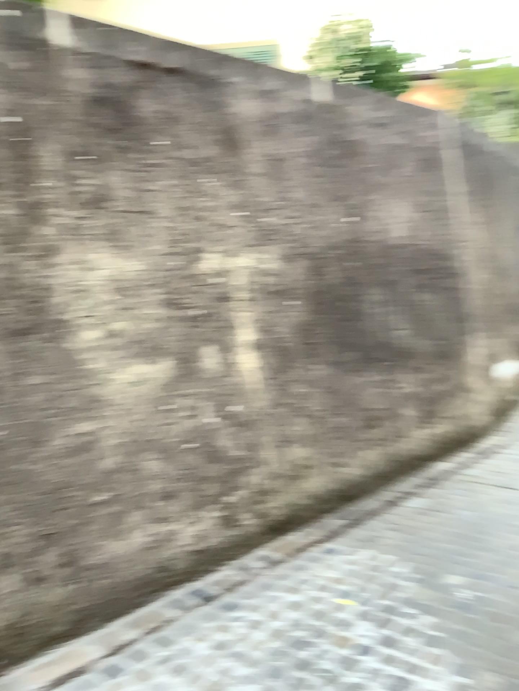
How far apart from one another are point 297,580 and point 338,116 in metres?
2.86

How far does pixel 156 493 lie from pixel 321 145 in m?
2.38

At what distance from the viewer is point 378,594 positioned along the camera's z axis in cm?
262

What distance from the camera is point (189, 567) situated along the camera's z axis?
2.76 m

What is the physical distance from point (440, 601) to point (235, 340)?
157 centimetres

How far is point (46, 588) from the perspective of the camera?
7.39 ft

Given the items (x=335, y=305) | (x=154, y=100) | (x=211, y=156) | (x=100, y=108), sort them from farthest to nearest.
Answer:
(x=335, y=305)
(x=211, y=156)
(x=154, y=100)
(x=100, y=108)

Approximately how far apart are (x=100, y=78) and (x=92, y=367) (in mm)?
1269

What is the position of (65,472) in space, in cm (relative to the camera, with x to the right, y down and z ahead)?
(-79, 52, 234)

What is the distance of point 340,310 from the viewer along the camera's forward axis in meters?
3.77

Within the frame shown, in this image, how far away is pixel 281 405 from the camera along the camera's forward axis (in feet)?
10.8

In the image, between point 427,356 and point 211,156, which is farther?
point 427,356

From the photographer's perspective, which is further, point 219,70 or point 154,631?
point 219,70

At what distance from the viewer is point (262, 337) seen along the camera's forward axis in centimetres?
322

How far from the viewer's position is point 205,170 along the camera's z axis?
2.99 m

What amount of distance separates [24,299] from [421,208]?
3350 mm

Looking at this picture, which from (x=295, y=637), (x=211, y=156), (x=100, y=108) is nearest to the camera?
(x=295, y=637)

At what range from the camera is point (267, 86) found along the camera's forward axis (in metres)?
3.31

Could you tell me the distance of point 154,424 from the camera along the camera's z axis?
267 cm

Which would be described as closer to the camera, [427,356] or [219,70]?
[219,70]

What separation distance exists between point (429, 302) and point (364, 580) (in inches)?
101

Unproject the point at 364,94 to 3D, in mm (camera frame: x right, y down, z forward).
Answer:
(738, -1763, 4102)

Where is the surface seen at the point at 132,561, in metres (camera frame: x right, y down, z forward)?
(-0.56, 0.95, 2.54)
